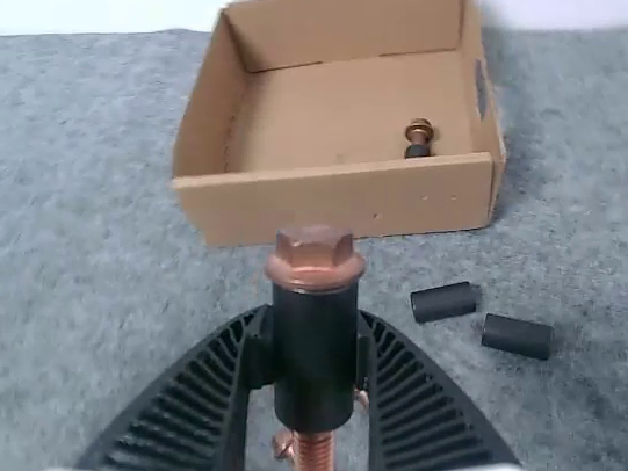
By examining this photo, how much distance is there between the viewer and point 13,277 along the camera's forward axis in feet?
1.267

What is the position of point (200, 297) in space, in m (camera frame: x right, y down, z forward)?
(-0.073, 0.040, 0.344)

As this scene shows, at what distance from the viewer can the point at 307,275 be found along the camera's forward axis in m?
0.100

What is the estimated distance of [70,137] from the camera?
1.518ft

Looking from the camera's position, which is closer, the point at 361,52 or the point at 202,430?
the point at 202,430

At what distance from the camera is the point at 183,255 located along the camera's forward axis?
0.366 m

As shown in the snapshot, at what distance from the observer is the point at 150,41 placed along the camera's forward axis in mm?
527

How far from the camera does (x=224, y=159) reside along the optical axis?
40.3cm

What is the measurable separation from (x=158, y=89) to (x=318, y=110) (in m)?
0.158

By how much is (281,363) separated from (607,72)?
1.260 feet

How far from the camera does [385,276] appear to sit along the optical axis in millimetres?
324

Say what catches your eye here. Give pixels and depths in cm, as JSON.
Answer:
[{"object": "black sleeve", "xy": [310, 350], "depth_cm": 10.7}]

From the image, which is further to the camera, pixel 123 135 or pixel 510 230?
pixel 123 135

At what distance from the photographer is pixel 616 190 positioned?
1.060 ft

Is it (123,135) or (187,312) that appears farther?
(123,135)

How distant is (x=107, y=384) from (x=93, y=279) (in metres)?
0.080

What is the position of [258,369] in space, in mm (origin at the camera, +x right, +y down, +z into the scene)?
(-12, 28, 111)

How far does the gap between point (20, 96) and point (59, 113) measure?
0.202 ft
